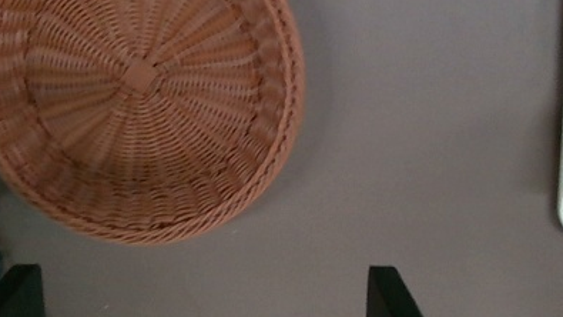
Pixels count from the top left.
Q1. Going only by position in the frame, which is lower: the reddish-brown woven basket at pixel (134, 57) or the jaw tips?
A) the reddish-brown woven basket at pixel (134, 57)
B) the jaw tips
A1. B) the jaw tips

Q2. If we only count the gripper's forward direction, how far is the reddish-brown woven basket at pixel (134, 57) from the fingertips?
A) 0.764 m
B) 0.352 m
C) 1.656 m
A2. B) 0.352 m

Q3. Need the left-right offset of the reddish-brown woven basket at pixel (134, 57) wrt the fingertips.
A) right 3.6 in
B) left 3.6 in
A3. B) left 3.6 in

